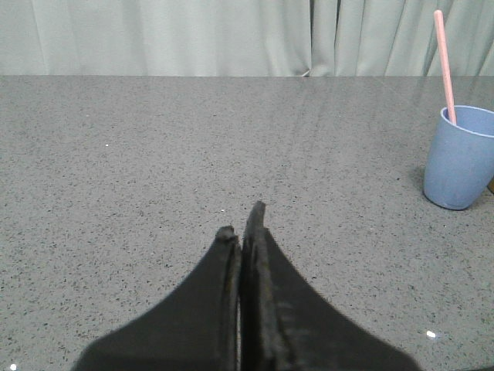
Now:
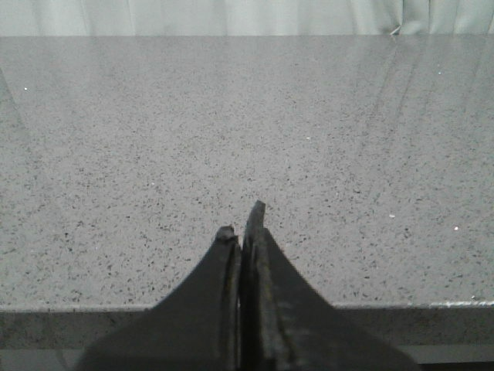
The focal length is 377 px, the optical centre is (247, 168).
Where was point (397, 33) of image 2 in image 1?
[308, 75]
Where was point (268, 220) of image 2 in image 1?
hidden
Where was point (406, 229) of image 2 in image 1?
hidden
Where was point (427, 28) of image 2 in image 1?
[333, 71]
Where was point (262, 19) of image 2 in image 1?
[182, 61]
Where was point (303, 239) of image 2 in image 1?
hidden
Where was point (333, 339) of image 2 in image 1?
on the gripper
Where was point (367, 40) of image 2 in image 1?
[280, 84]
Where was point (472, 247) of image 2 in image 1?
hidden
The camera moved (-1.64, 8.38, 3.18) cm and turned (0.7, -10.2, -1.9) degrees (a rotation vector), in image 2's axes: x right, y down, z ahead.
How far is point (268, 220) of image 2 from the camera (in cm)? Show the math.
Same point in image 1: hidden, so can't triangulate
Depth by eye: about 28.2 cm
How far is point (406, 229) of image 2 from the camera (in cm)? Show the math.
Same point in image 1: hidden, so can't triangulate
Depth by eye: about 27.3 cm
